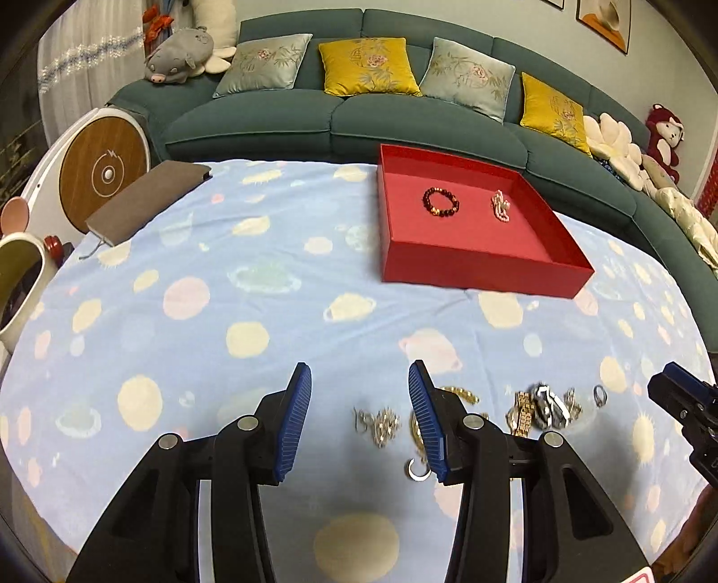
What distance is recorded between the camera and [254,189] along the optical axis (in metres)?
0.344

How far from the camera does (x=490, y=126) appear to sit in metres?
0.811

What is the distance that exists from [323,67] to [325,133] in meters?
0.567

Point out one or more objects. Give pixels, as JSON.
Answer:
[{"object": "silver chain", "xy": [377, 422]}]

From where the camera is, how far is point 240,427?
2.82 inches

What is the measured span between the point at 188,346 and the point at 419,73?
1.405m

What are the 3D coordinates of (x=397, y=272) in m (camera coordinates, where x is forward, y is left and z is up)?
(0.243, -0.033, 0.025)

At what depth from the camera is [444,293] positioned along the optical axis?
251mm

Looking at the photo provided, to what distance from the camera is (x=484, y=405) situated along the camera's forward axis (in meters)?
0.185

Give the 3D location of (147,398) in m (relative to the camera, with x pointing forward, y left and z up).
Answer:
(0.158, 0.165, -0.074)

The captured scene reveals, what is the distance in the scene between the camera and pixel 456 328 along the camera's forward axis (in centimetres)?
22.8

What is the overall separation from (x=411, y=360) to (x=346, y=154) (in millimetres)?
859

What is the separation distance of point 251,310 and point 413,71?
4.433 ft

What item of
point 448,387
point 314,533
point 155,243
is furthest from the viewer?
point 155,243

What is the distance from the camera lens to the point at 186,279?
23.7 cm

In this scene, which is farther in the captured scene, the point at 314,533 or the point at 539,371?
the point at 539,371

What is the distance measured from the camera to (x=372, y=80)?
0.896 m

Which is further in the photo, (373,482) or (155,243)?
(155,243)
